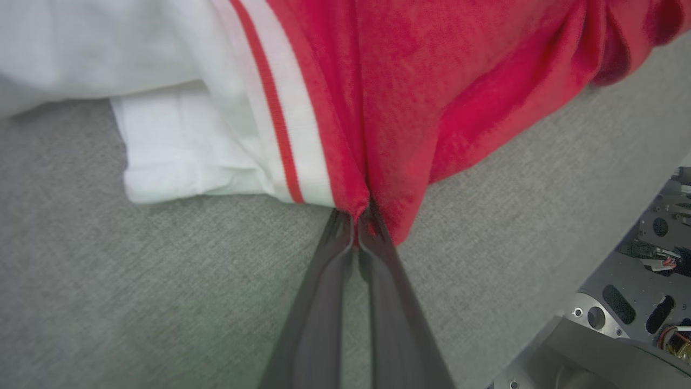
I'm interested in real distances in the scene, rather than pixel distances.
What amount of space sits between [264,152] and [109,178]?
0.181 ft

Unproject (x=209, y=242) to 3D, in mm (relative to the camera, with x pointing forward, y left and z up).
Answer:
(89, 46, -19)

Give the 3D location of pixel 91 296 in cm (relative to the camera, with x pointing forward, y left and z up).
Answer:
(8.5, 8.5, -3.8)

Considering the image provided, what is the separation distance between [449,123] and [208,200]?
3.59 inches

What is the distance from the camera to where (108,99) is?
8.8cm

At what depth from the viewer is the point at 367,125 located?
90 millimetres

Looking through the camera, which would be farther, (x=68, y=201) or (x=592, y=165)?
(x=592, y=165)

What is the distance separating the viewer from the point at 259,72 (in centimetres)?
7.8

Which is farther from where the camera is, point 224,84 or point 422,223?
point 422,223

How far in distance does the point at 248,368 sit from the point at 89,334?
0.180ft

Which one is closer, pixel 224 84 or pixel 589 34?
pixel 224 84

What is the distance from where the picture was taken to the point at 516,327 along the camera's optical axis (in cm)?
10.3

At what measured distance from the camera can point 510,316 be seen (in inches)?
4.04

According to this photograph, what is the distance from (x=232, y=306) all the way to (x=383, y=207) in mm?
63

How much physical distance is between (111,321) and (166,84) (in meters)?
0.081

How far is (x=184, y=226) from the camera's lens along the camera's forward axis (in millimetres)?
89

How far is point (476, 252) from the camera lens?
0.331 feet

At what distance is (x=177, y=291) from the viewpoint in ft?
0.288

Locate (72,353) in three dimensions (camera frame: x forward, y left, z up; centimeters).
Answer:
(8.3, 9.3, -5.7)

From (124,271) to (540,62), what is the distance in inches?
6.75

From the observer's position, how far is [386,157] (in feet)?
0.294
